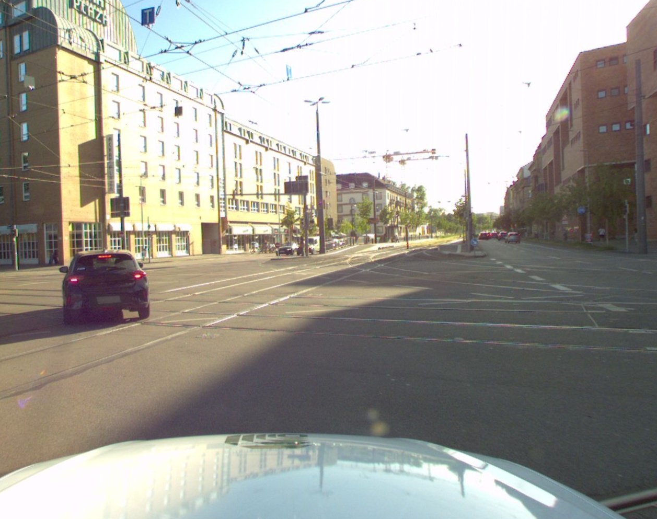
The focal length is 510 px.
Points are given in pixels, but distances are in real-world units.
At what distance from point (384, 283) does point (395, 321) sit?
6493 mm

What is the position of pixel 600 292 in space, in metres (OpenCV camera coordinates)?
(6.01, 0.72, 12.52)

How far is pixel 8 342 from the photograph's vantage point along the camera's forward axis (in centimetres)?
705

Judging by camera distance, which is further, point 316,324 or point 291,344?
point 316,324

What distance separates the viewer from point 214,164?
67606 millimetres

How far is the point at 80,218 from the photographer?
44.0m

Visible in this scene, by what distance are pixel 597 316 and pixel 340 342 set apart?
4.66 meters

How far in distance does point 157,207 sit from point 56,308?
4661cm

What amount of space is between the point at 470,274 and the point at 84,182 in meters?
38.3

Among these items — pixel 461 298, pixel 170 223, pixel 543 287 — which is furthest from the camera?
pixel 170 223

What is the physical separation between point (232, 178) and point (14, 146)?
3271cm

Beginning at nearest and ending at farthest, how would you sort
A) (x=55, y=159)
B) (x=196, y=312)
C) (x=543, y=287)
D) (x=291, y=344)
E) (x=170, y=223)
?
1. (x=291, y=344)
2. (x=196, y=312)
3. (x=543, y=287)
4. (x=55, y=159)
5. (x=170, y=223)

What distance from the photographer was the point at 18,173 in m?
43.5

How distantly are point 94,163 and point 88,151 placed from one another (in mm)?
1368

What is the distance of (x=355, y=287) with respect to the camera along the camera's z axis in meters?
14.3

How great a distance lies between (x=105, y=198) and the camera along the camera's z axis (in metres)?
46.4

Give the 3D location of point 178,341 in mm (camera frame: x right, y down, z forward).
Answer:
(-2203, 1157, 7101)

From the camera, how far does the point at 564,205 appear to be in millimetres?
60433

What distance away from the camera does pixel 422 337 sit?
7.46 m

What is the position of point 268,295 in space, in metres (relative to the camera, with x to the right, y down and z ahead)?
(-1.61, 0.88, 12.74)

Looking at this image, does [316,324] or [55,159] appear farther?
[55,159]

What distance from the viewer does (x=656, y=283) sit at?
14231 millimetres

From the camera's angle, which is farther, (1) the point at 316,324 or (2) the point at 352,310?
(2) the point at 352,310
